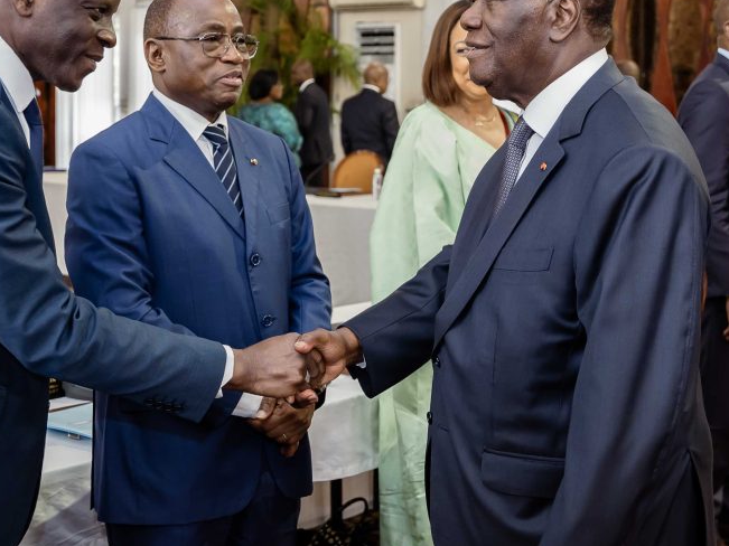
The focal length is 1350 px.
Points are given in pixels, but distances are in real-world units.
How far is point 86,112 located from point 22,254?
1530 centimetres

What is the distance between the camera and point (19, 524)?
2104mm

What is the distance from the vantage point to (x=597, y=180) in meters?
1.83

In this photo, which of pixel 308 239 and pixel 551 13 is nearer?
pixel 551 13

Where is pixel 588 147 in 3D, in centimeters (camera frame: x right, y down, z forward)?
(31, -18, 188)

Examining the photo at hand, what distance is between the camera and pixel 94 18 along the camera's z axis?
2.11m

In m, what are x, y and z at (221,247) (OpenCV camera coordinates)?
(-0.27, -0.05, 2.53)

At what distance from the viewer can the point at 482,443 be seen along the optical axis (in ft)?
6.45

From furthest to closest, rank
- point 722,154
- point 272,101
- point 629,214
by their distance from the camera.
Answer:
point 272,101, point 722,154, point 629,214

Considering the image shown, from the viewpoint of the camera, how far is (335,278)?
6.82 meters

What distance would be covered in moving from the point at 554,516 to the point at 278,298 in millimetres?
971

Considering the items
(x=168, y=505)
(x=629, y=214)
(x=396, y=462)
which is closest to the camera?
(x=629, y=214)

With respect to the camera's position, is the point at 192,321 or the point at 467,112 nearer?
the point at 192,321

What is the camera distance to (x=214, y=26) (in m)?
2.72

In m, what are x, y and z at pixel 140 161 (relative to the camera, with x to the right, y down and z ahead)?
(-0.42, -0.21, 2.53)

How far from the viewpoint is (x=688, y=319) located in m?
1.77

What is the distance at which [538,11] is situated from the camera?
195 centimetres

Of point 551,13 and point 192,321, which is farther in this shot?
point 192,321

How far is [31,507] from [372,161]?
6597 millimetres

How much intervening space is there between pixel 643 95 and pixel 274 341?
86 cm

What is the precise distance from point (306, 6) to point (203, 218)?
12.3m

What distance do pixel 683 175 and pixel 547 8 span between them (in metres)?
0.34

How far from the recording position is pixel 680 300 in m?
1.76
